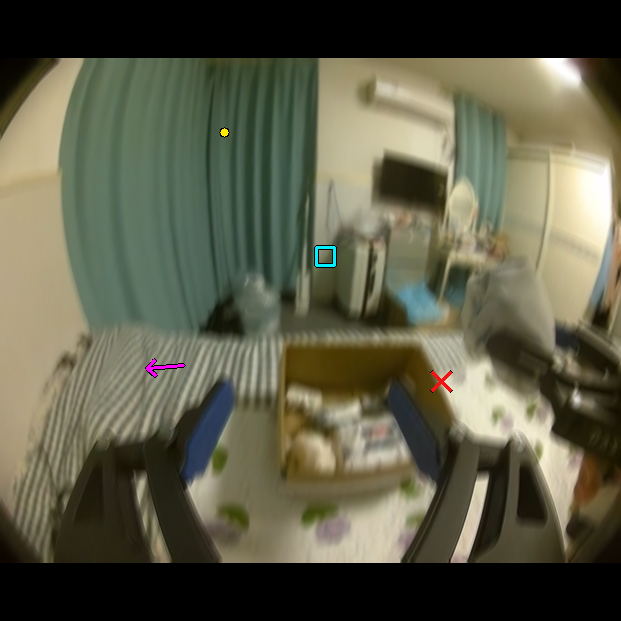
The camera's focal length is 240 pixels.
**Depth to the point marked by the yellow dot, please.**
~1.47m

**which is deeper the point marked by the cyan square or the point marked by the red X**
the point marked by the cyan square

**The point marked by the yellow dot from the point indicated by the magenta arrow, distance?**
~2.03m

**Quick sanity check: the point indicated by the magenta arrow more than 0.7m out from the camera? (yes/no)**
no

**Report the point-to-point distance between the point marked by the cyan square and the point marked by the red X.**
~1.83m

